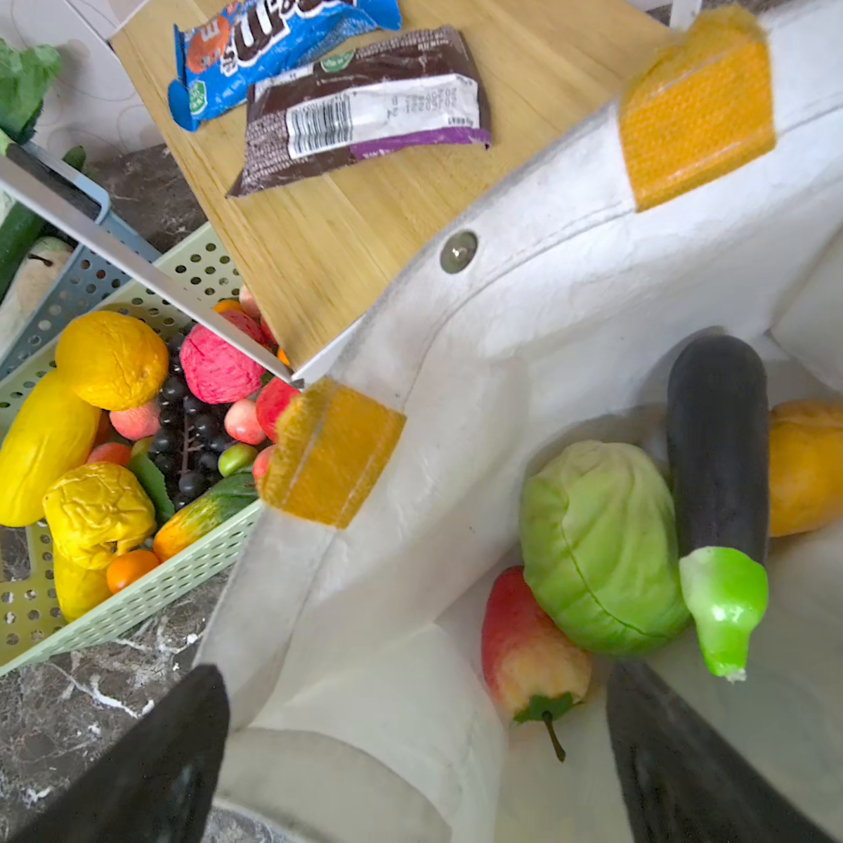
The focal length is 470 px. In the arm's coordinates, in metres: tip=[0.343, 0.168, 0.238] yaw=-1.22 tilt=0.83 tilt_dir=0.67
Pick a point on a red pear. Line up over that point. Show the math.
Red pear: at (529, 650)
Going straight down, the gripper lands at: (519, 617)
Gap right in the image: about 0.004 m
Gap up in the image: about -0.015 m
Image right, in the arm's axes = (cos(yaw), sin(yaw)) = (cos(-1.22), sin(-1.22)) = (0.344, -0.939)
Image up, in the arm's axes = (-sin(yaw), cos(yaw)) = (0.939, 0.344)
Move = gap right * image right + gap up * image up = 0.004 * (0.344, -0.939) + (-0.015) * (0.939, 0.344) = (-0.013, -0.009) m
Target = tip + move = (0.343, 0.168) + (-0.013, -0.009) = (0.330, 0.159) m
Distance to move = sqrt((-0.013)^2 + (-0.009)^2) = 0.016 m
Lined up to begin with (within 0.02 m)? 0.016 < 0.02, so yes
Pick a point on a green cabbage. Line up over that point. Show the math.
Green cabbage: at (599, 546)
Going straight down, the gripper lands at: (519, 617)
Gap right in the image: about 0.042 m
Gap up in the image: about 0.030 m
Image right, in the arm's axes = (cos(yaw), sin(yaw)) = (cos(-1.22), sin(-1.22)) = (0.344, -0.939)
Image up, in the arm's axes = (-sin(yaw), cos(yaw)) = (0.939, 0.344)
Move = gap right * image right + gap up * image up = 0.042 * (0.344, -0.939) + 0.030 * (0.939, 0.344) = (0.043, -0.029) m
Target = tip + move = (0.343, 0.168) + (0.043, -0.029) = (0.386, 0.139) m
Distance to move = sqrt(0.043^2 + (-0.029)^2) = 0.052 m
Lined up to begin with (within 0.02 m)? 0.052 >= 0.02, so no
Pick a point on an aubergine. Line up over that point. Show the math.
Aubergine: at (715, 445)
Going straight down, the gripper lands at: (519, 617)
Gap right in the image: about 0.095 m
Gap up in the image: about 0.071 m
Image right, in the arm's axes = (cos(yaw), sin(yaw)) = (cos(-1.22), sin(-1.22)) = (0.344, -0.939)
Image up, in the arm's axes = (-sin(yaw), cos(yaw)) = (0.939, 0.344)
Move = gap right * image right + gap up * image up = 0.095 * (0.344, -0.939) + 0.071 * (0.939, 0.344) = (0.099, -0.065) m
Target = tip + move = (0.343, 0.168) + (0.099, -0.065) = (0.442, 0.103) m
Distance to move = sqrt(0.099^2 + (-0.065)^2) = 0.118 m
Lined up to begin with (within 0.02 m)? 0.118 >= 0.02, so no
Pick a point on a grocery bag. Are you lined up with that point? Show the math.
Grocery bag: at (548, 306)
Going straight down, the gripper lands at: (519, 617)
Gap right in the image: about 0.032 m
Gap up in the image: about 0.107 m
Image right, in the arm's axes = (cos(yaw), sin(yaw)) = (cos(-1.22), sin(-1.22)) = (0.344, -0.939)
Image up, in the arm's axes = (-sin(yaw), cos(yaw)) = (0.939, 0.344)
Move = gap right * image right + gap up * image up = 0.032 * (0.344, -0.939) + 0.107 * (0.939, 0.344) = (0.111, 0.007) m
Target = tip + move = (0.343, 0.168) + (0.111, 0.007) = (0.454, 0.175) m
Distance to move = sqrt(0.111^2 + 0.007^2) = 0.111 m
Lined up (within 0.02 m)? 0.111 >= 0.02, so no
